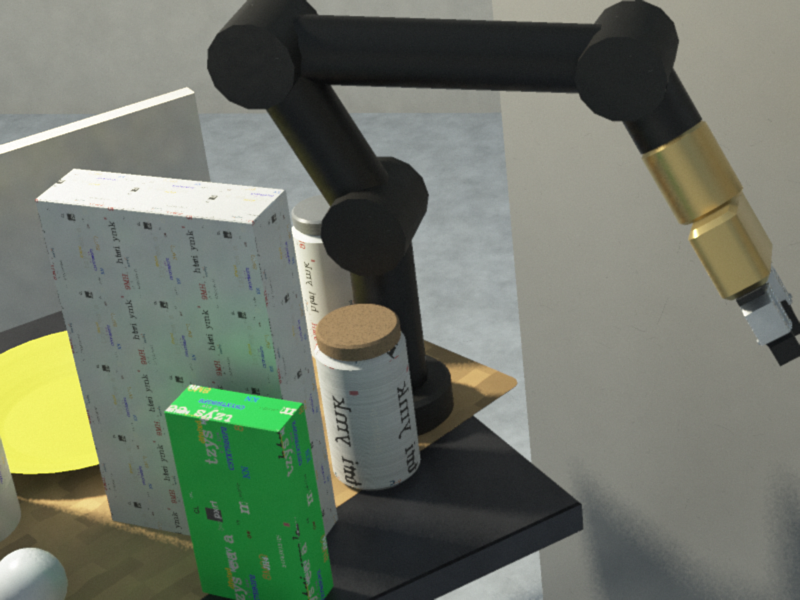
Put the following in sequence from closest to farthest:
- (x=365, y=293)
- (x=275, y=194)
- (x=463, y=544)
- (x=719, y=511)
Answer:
1. (x=275, y=194)
2. (x=463, y=544)
3. (x=365, y=293)
4. (x=719, y=511)

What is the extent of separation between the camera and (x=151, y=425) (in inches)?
52.17

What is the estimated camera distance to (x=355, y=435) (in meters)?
1.366

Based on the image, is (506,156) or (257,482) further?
(506,156)

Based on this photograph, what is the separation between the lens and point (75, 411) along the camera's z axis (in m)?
1.547

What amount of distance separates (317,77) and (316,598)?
40.2cm

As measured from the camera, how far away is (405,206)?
1.370 metres

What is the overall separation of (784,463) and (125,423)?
0.681 m

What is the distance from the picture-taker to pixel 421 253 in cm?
339.2

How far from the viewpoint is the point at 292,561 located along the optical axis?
1247mm

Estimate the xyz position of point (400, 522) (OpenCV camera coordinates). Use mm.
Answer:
(0, 178, 1359)

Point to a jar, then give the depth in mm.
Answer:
[367,396], 1346 mm

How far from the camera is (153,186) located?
1251mm

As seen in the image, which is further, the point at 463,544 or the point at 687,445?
the point at 687,445

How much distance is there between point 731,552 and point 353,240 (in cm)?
66.8

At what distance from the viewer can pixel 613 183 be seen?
1.767 metres

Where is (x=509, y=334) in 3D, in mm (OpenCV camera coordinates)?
(199, 63, 3088)

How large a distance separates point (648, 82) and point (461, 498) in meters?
0.364
